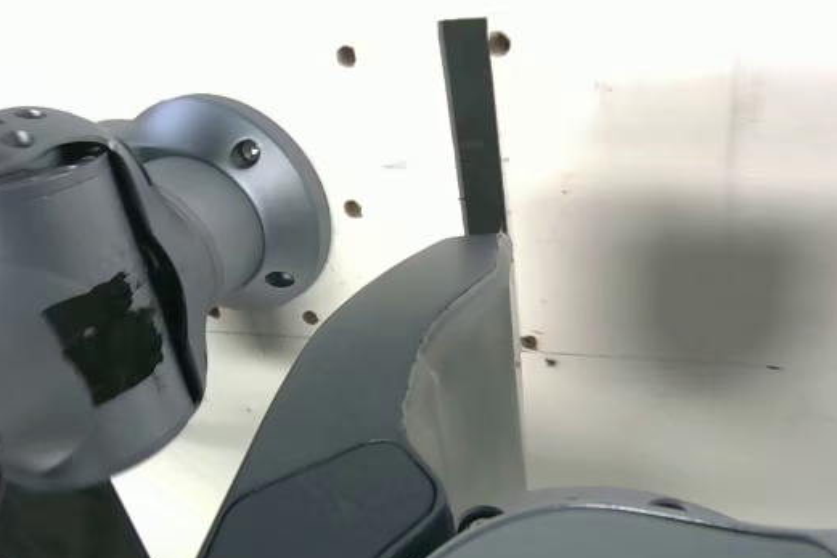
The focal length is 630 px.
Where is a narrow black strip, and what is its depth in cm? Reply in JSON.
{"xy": [461, 36], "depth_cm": 24.2}
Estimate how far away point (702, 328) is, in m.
0.280
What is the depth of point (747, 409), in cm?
29.5
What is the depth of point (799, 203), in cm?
24.4
